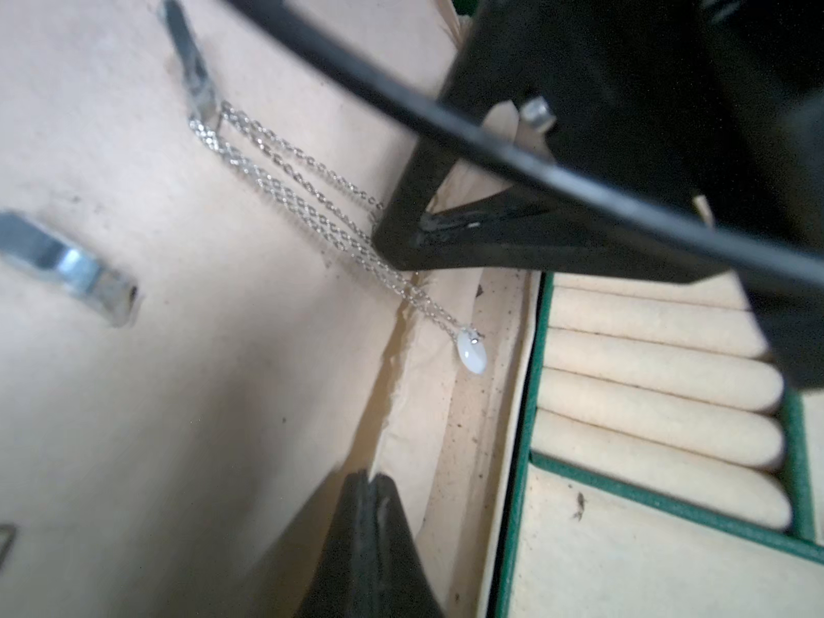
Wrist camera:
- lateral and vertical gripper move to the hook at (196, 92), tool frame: left: 3.8 cm / up: 9.2 cm
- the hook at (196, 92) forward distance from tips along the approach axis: 2.3 cm
